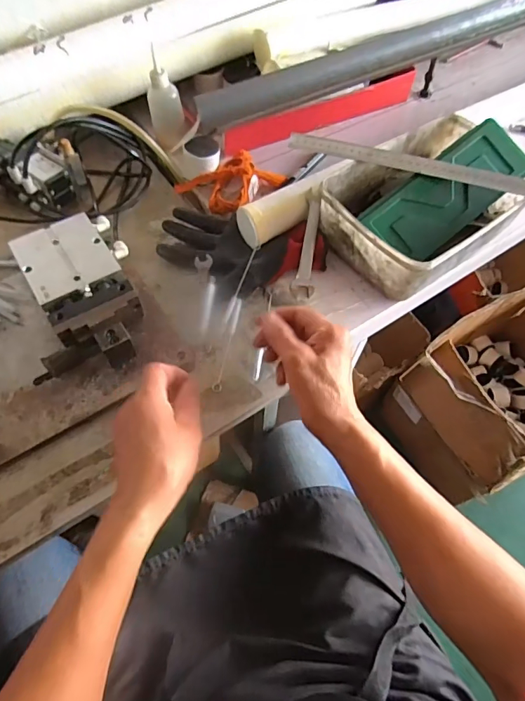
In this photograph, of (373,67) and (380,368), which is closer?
(373,67)

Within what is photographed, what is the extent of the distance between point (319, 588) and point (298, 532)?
0.224 feet

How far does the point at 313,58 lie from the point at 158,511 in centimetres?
67.1

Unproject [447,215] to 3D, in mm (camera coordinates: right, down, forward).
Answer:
(226, -165, 529)

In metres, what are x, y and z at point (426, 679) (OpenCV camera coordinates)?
(0.170, 0.341, 0.448)

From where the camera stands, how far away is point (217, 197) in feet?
1.931

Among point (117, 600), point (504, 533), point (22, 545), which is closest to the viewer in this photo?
point (117, 600)

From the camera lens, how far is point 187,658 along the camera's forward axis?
0.477m

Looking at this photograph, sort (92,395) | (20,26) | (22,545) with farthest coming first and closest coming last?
1. (20,26)
2. (92,395)
3. (22,545)

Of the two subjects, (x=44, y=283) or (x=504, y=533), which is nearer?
(x=44, y=283)

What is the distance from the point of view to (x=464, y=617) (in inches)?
13.36

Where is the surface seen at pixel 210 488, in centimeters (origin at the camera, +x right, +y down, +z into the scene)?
(-13.4, 35.8, 112.2)

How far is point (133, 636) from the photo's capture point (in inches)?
19.75

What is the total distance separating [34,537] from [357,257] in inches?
17.86

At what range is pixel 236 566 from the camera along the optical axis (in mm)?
546

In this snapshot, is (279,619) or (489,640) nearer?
(489,640)

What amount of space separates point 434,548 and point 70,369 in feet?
1.310

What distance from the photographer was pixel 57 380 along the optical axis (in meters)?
0.471

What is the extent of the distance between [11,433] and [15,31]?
579 mm

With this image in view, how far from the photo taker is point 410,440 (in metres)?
1.121

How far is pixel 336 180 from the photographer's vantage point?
528 millimetres

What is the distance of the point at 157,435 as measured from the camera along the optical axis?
35.6cm

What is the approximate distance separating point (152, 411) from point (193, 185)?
1.264ft
